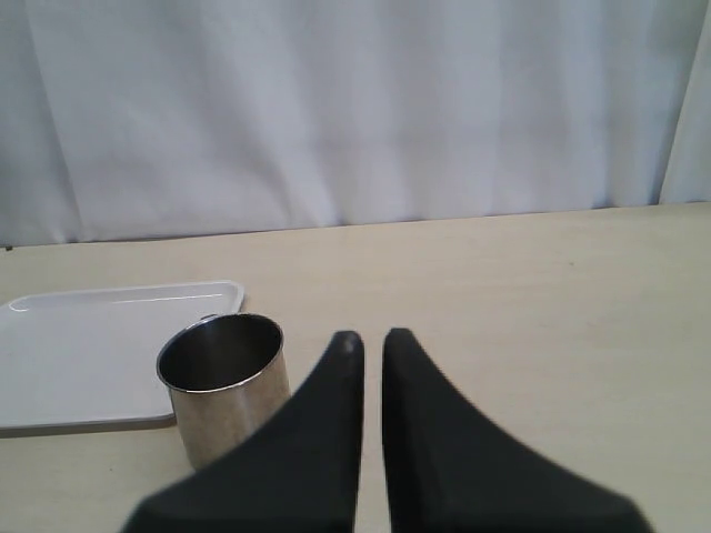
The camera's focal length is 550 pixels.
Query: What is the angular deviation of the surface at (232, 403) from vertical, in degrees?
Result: 2
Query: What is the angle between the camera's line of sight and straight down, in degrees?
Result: 62
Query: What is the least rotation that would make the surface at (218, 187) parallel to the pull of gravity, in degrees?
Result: 1
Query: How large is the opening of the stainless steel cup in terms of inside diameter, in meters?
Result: 0.074
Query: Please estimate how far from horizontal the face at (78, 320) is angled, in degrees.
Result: 1
